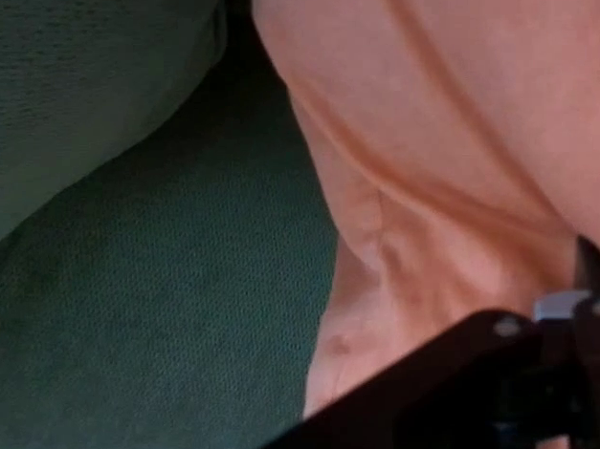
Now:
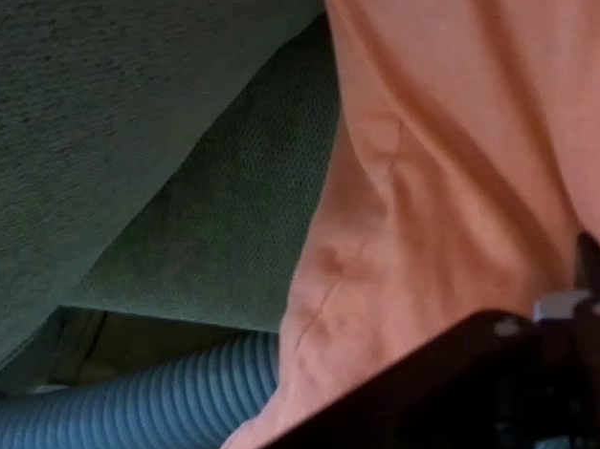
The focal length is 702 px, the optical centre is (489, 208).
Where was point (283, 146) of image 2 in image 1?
[39, 289]
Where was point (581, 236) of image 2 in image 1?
moved
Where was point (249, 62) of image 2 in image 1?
[8, 221]
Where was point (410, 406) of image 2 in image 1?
on the gripper
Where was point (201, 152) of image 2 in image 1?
out of view
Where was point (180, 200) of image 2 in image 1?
out of view
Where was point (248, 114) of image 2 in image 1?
[5, 258]
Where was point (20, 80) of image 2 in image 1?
out of view
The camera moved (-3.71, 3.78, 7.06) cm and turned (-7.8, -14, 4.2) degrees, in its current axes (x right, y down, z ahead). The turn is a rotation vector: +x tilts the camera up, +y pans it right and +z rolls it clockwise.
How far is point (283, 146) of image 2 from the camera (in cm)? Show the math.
Same point in image 1: (39, 289)
Lens distortion: small
Without the rotation = (39, 289) rotated by (7.8, 14, -4.2) degrees = (257, 212)
Shift in y = 212 - 146 = 66 px
Pixels from centre = 212 - 208 = 4 px
Depth = (focal length * move down - pixels from centre * move ahead) / shift = (702 * 3.78 - 4 * 7.06) / 66 = (2653.56 - 28.24) / 66 = 2625.32 / 66 = 39.8 cm
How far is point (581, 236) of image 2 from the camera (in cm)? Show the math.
Same point in image 1: it moved, so can't triangulate
Depth ≈ 16.5 cm
